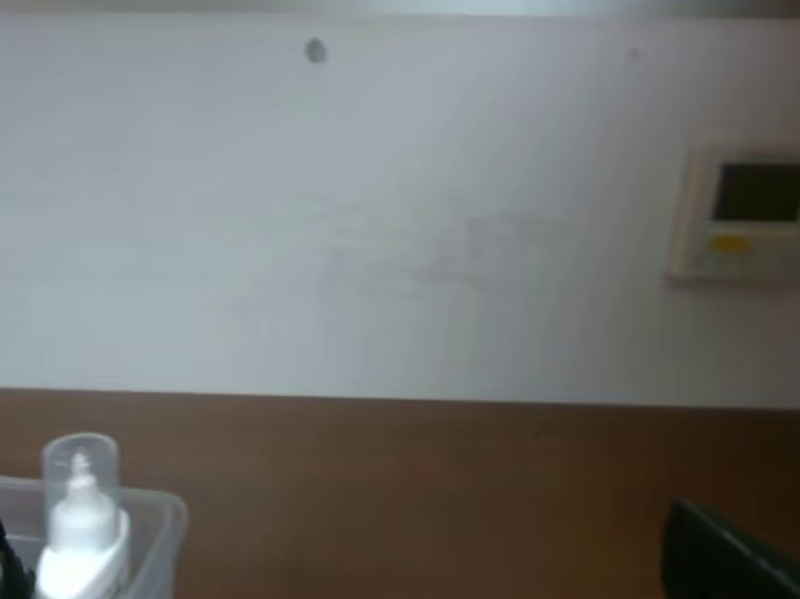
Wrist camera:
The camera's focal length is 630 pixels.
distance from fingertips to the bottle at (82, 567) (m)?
0.203
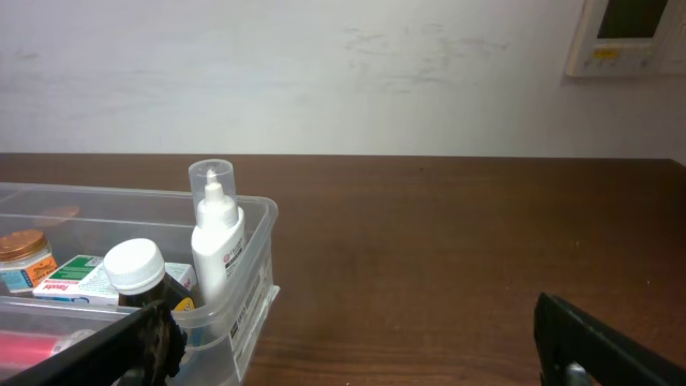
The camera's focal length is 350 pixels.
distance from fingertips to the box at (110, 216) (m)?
0.295
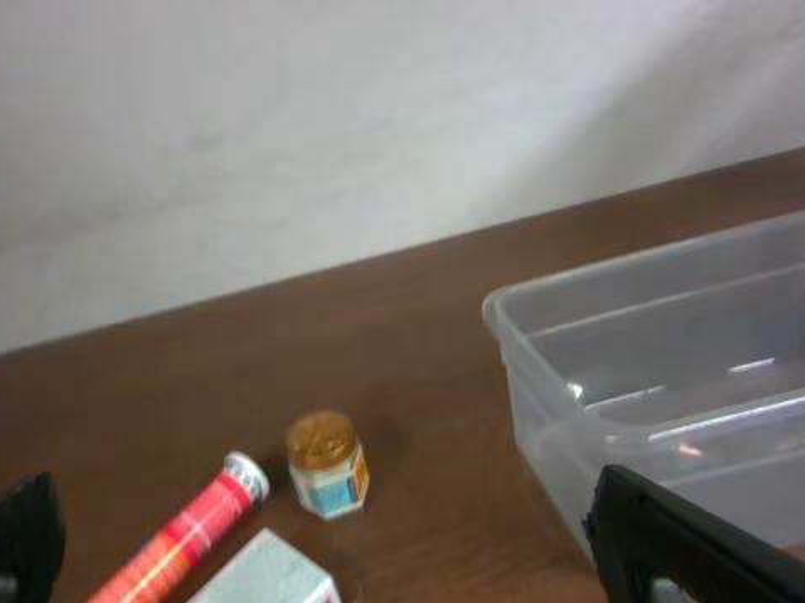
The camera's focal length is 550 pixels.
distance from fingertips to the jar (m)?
0.208
